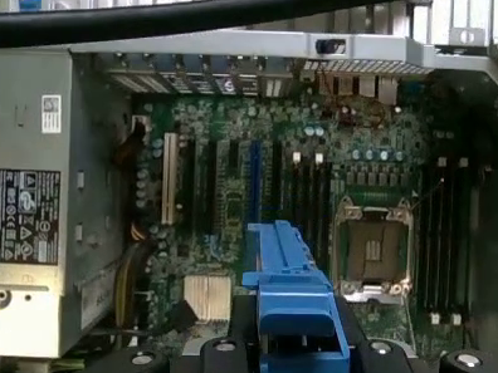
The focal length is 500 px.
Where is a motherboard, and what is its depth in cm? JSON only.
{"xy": [351, 160], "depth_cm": 47.9}
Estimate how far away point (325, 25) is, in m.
0.495
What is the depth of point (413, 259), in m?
0.479
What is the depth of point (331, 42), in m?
0.328
